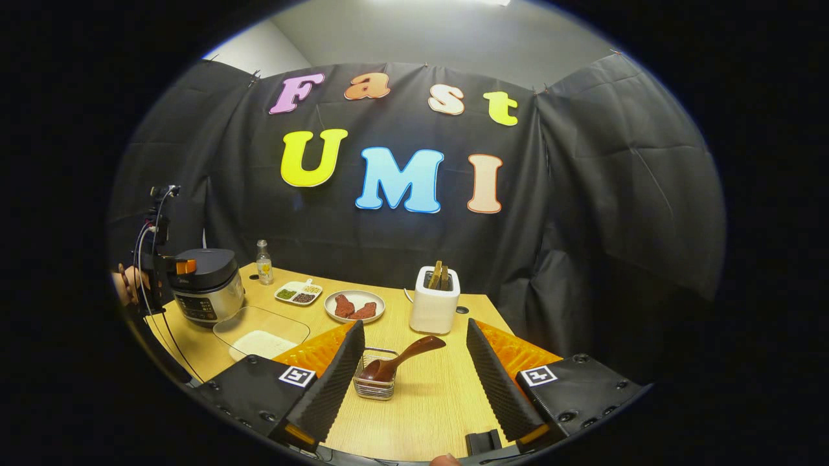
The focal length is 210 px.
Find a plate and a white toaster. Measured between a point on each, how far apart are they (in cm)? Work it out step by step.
Plate: at (358, 301), depth ≈ 67.1 cm
White toaster: at (434, 309), depth ≈ 51.0 cm
Offset across the image ≈ 25.3 cm
Depth offset = 67.1 - 51.0 = 16.1 cm
Distance = sqrt(offset across the image^2 + depth offset^2) = sqrt(25.3^2 + 16.1^2) = 30.0 cm
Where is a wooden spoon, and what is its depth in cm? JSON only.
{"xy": [398, 361], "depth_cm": 25.5}
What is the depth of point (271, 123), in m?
0.670
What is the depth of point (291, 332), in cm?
42.8
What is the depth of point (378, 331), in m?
0.528
